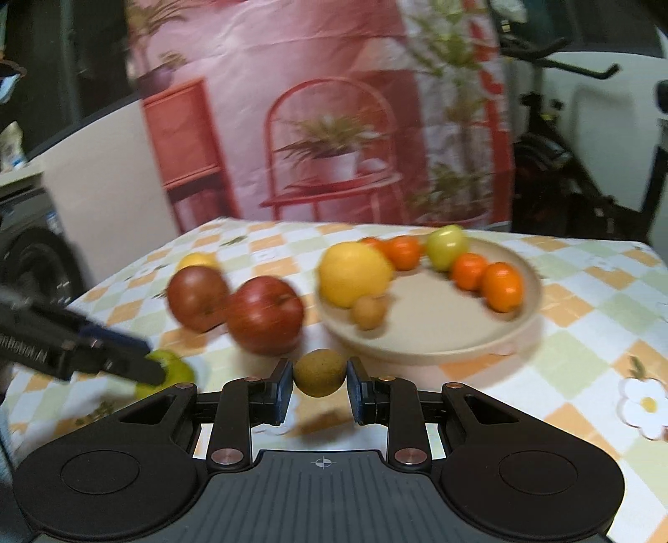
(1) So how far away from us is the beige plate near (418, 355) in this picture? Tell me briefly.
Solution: 18.0 cm from the camera.
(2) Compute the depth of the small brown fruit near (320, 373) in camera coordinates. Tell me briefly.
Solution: Maybe 13.3 cm.
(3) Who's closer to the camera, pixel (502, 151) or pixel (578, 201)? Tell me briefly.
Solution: pixel (578, 201)
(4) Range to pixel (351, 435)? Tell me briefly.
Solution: About 16.7 cm.
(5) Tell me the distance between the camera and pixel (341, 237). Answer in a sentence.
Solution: I'd estimate 45.2 cm.
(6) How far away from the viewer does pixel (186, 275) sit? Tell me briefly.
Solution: 27.4 cm from the camera.
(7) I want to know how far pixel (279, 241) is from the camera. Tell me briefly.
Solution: Roughly 48.4 cm.
